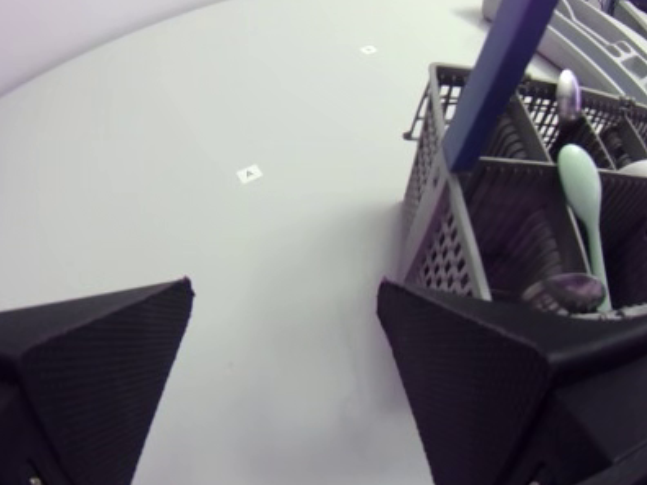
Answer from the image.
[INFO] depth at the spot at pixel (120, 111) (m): 0.34
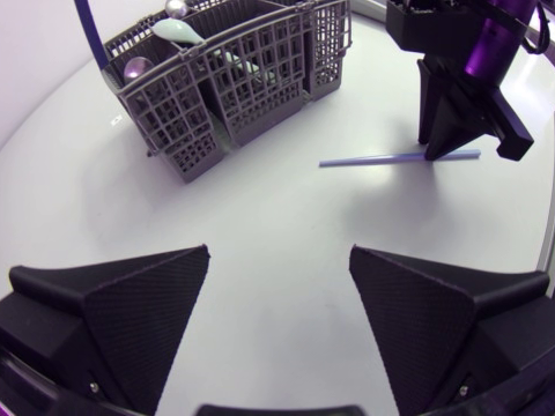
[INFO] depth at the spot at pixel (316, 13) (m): 0.17
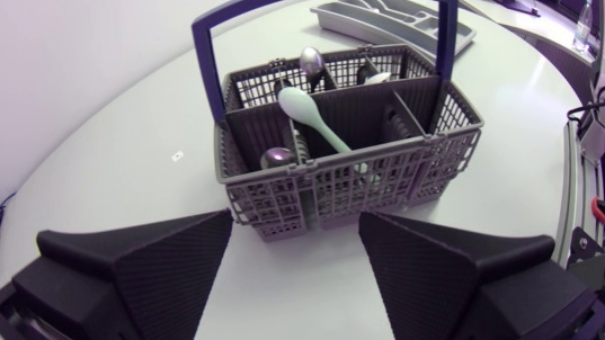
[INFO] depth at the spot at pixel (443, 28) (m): 0.17
